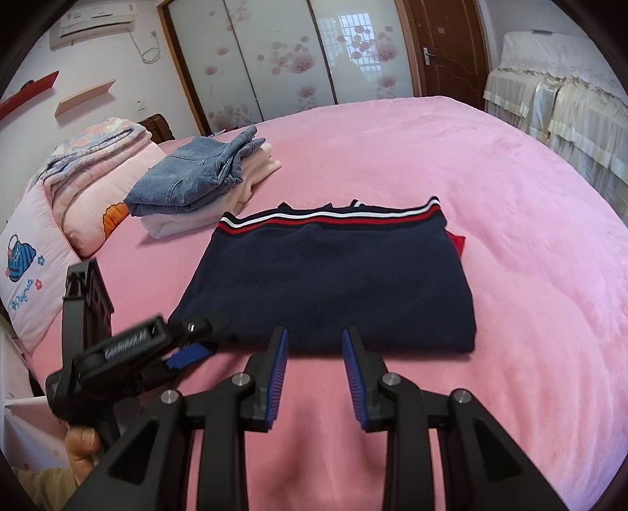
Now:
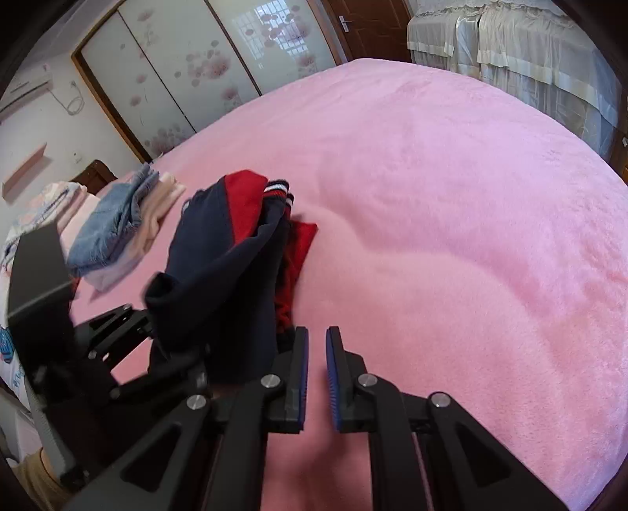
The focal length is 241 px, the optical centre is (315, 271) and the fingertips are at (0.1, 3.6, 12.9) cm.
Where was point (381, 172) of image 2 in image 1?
[505, 214]
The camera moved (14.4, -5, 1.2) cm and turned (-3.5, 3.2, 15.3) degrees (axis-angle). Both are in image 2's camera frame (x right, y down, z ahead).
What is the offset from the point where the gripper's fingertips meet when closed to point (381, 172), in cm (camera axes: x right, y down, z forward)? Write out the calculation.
Same point in image 1: (505, 214)
Lens distortion: too large to triangulate
Depth ≈ 25.0 cm
Right of the camera ≈ 7.5 cm
Down from the camera ≈ -11.1 cm
From the fingertips = (right, down, depth) − fingertips = (7.5, -11.1, 25.0) − (0.1, 3.6, 12.9) = (7.4, -14.7, 12.1) cm
Would the fingertips close on that exact spot? no
